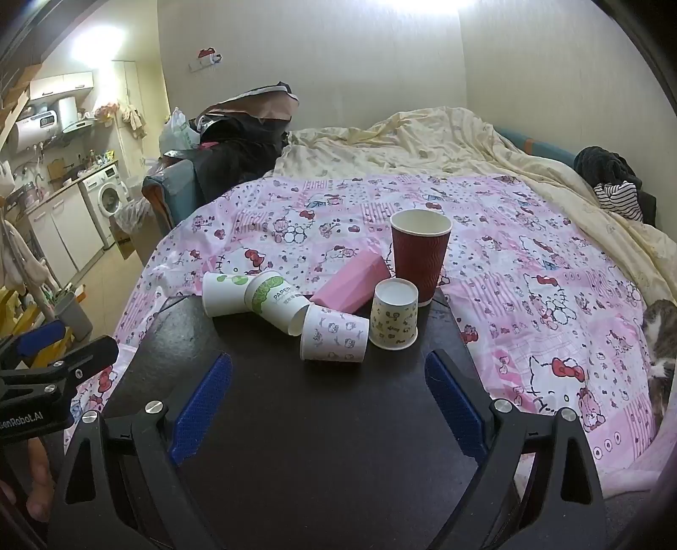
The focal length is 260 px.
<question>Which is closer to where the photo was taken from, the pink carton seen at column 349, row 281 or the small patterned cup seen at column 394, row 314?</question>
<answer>The small patterned cup is closer to the camera.</answer>
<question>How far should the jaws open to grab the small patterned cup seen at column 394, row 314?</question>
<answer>Roughly 5.8 cm.</answer>
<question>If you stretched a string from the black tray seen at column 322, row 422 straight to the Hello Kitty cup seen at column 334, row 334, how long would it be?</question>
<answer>9.8 cm</answer>
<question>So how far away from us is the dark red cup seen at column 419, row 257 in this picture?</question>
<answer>That's 31.8 cm.</answer>
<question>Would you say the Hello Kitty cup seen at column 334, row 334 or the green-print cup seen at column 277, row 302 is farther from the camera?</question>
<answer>The green-print cup, I'd say.</answer>
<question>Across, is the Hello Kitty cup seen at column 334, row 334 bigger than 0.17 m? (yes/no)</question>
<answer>No.</answer>
